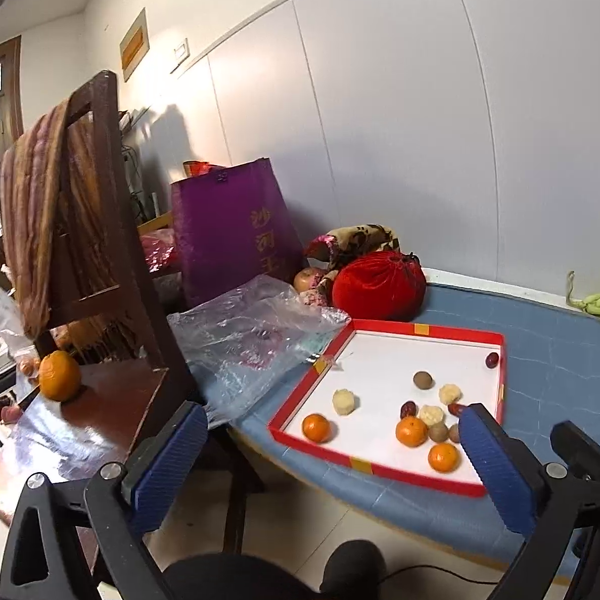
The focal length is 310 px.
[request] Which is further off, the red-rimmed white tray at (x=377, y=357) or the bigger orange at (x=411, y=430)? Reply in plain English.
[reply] The red-rimmed white tray is more distant.
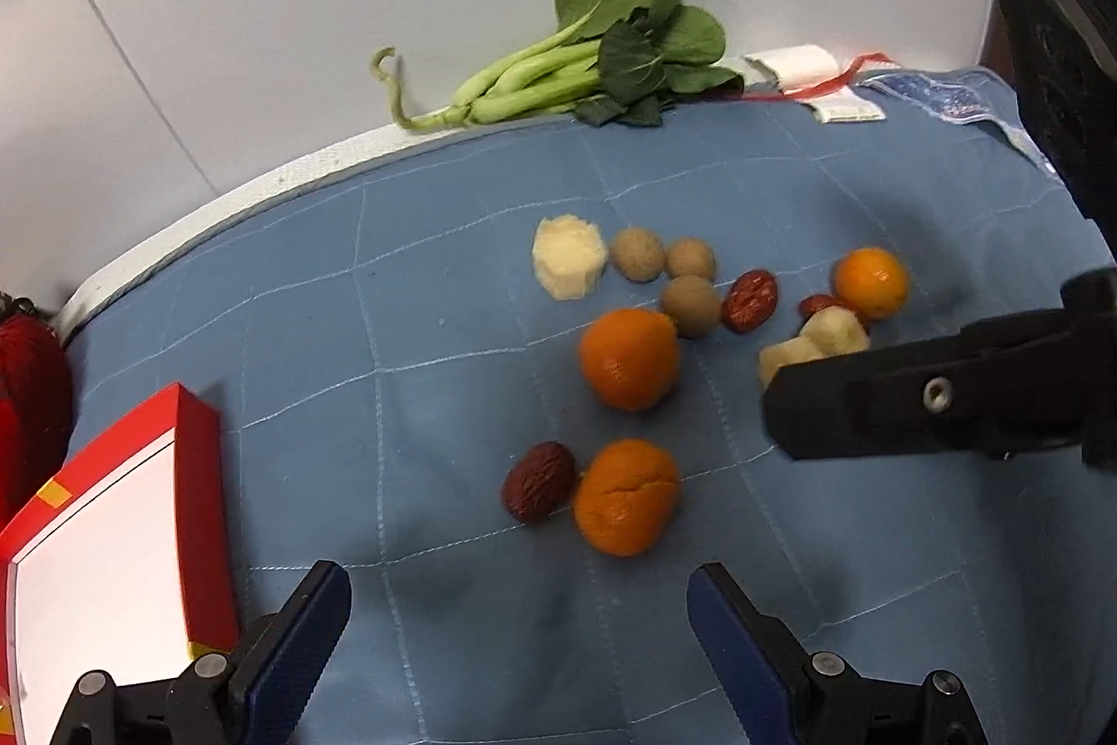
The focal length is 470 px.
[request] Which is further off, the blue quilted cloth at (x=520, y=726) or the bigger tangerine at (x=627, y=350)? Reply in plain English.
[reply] The bigger tangerine is more distant.
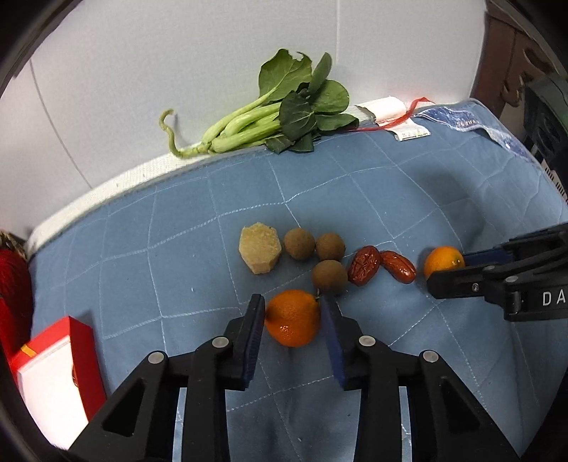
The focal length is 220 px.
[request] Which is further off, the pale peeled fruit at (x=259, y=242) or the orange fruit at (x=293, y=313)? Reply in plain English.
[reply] The pale peeled fruit is more distant.
